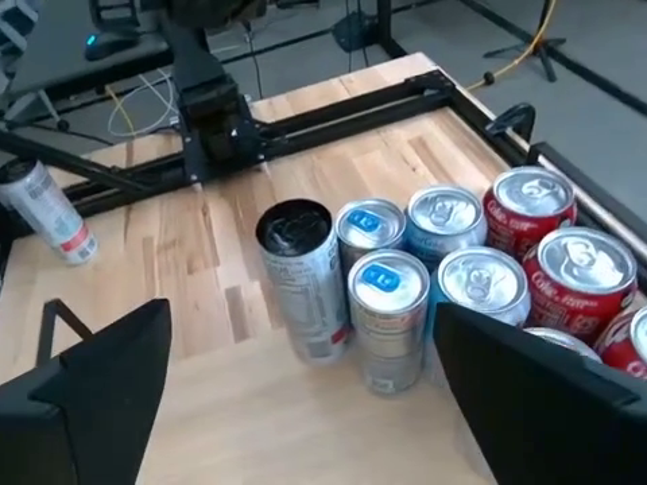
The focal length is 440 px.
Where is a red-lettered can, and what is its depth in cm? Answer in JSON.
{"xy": [529, 201], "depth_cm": 32.2}
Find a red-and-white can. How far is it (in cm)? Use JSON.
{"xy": [580, 263], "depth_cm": 28.0}
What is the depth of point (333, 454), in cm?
34.8
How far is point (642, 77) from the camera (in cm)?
197.2
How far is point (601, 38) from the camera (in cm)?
223.1
